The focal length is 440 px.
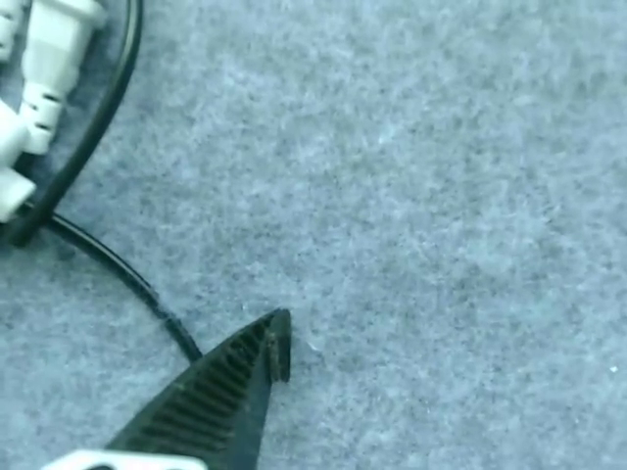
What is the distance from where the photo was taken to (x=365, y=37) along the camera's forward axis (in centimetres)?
11.9

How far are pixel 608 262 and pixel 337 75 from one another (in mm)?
93

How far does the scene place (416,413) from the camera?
124mm

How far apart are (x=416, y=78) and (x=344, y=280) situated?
0.192ft

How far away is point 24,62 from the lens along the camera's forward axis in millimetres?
104

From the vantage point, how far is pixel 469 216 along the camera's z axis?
0.123 metres

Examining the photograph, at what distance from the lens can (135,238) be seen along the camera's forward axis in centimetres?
11.8

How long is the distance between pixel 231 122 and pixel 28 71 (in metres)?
0.048

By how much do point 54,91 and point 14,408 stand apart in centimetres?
8.3

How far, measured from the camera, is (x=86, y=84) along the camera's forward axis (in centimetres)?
11.5

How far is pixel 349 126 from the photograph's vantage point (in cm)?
12.0

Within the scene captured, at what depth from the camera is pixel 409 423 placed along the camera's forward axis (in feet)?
0.408

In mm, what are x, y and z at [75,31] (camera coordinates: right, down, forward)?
(-57, -46, 101)

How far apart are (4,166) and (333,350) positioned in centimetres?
9.0

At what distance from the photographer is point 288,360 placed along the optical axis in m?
0.119

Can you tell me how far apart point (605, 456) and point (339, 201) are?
0.348ft

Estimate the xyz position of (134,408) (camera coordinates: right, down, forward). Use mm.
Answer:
(-51, 47, 119)

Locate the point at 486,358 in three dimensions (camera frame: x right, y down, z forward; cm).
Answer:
(4.5, 3.5, 12.5)
